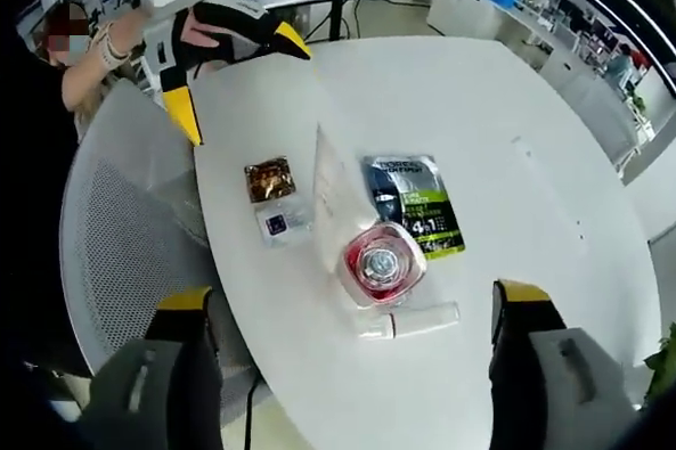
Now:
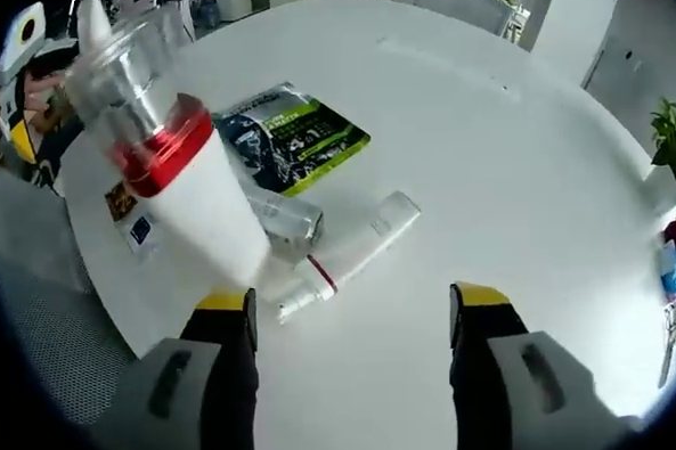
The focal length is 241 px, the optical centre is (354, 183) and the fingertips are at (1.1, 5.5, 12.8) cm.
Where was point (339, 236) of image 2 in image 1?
[412, 310]
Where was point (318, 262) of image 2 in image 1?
[394, 319]
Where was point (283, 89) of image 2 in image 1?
[425, 161]
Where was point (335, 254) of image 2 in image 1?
[405, 319]
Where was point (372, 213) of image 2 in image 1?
[436, 310]
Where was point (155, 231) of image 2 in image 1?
[291, 235]
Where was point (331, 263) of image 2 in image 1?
[400, 323]
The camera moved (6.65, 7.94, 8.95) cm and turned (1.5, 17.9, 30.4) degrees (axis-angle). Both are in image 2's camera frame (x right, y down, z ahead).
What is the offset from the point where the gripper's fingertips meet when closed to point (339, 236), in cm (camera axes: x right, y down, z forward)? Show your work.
In image 1: (412, 310)
Lens distortion: too large to triangulate
Estimated depth ≈ 15.2 cm
Right of the camera = (x − centre x) × depth ÷ focal length = (339 − 354) × 15.2 ÷ 241 = -0.9 cm
Down from the camera = (y − centre y) × depth ÷ focal length = (236 − 183) × 15.2 ÷ 241 = 3.3 cm
From the fingertips = (right, down, depth) − fingertips = (-0.9, 3.3, 15.2) − (1.1, 5.5, 12.8) = (-2.0, -2.2, 2.4) cm
Between the fingers? no
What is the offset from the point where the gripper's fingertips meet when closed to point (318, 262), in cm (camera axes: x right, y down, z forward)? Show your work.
In image 1: (394, 319)
Lens distortion: too large to triangulate
Estimated depth ≈ 13.7 cm
Right of the camera ≈ -2.2 cm
Down from the camera ≈ 4.8 cm
From the fingertips = (right, down, depth) − fingertips = (-2.2, 4.8, 13.7) − (1.1, 5.5, 12.8) = (-3.3, -0.7, 0.9) cm
Between the fingers? maybe
